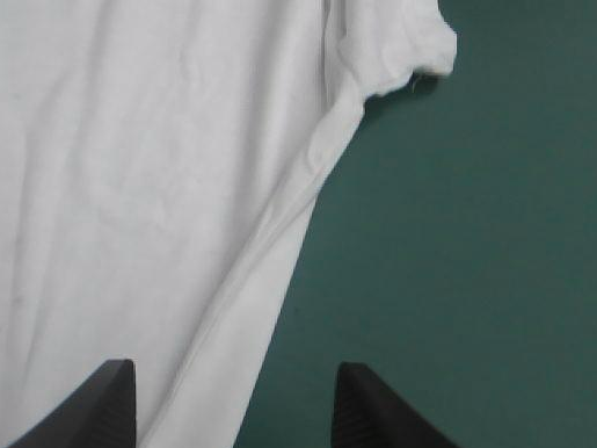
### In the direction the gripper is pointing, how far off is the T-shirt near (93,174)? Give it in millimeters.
Around 160 mm to go.

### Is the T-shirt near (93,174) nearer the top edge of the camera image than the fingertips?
Yes.

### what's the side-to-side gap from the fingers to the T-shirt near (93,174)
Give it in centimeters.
It comes to 6.5 cm left.

